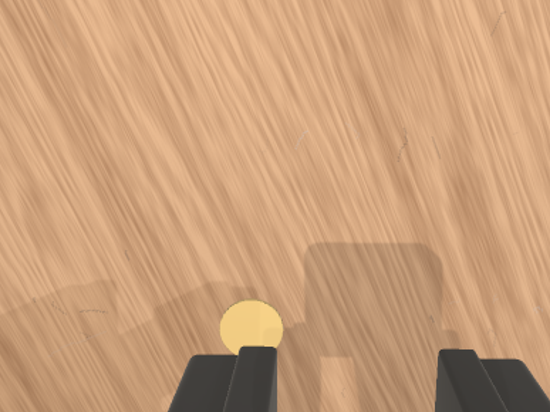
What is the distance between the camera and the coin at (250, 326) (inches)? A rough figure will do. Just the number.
9
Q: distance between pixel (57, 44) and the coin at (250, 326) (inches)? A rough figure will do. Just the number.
5
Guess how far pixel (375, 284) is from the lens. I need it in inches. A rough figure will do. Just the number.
9
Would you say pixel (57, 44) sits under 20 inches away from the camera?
Yes.
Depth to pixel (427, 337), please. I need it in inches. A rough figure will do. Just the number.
9
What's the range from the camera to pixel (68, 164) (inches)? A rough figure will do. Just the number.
9
